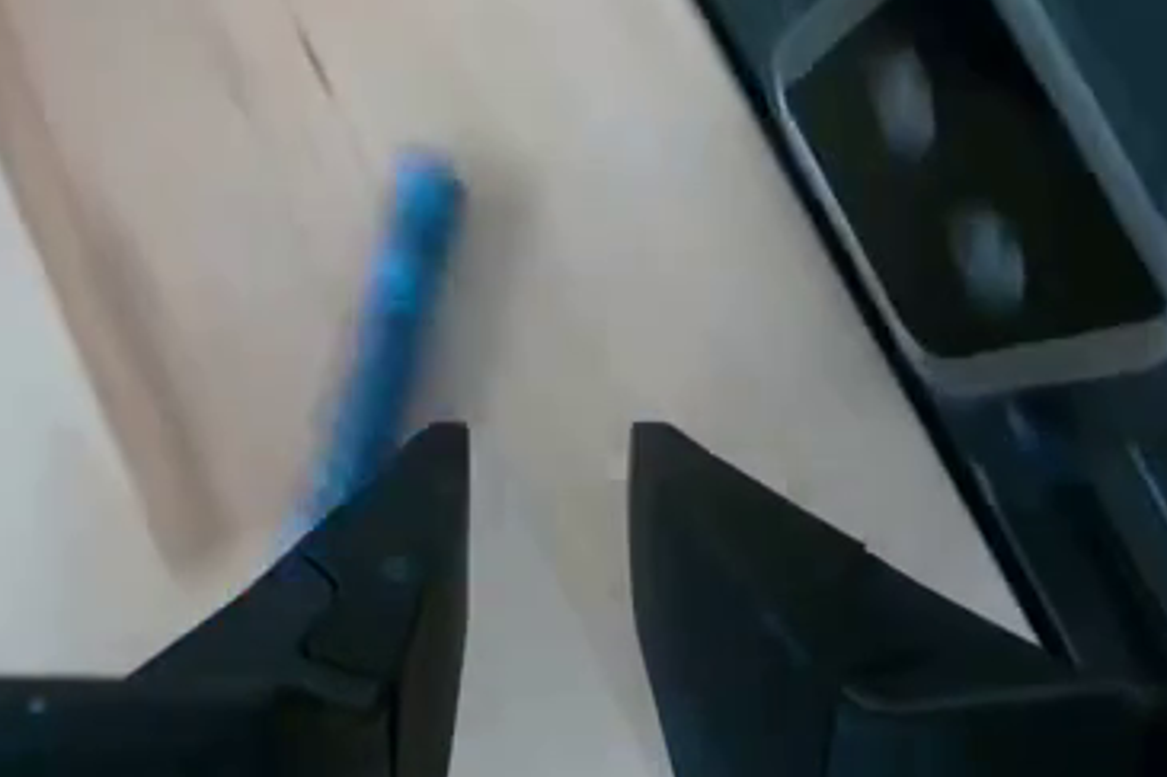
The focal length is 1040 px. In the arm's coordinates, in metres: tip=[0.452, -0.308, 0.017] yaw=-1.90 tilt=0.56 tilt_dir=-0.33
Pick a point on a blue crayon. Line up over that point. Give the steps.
Blue crayon: at (385, 337)
Where the gripper would land: (542, 482)
Error right in the image ≈ -0.019 m
Error up in the image ≈ 0.017 m
Image right, in the arm's axes = (cos(yaw), sin(yaw)) = (cos(-1.90), sin(-1.90)) = (-0.323, -0.946)
Image up, in the arm's axes = (-sin(yaw), cos(yaw)) = (0.946, -0.323)
Move = error right × image right + error up × image up = -0.019 × (-0.323, -0.946) + 0.017 × (0.946, -0.323) = (0.022, 0.012) m
Goal = tip + move = (0.452, -0.308) + (0.022, 0.012) = (0.474, -0.296) m
Length of the move = √(0.022² + 0.012²) = 0.025 m
Lined up to begin with (within 0.02 m)? 0.025 ≥ 0.02, so no
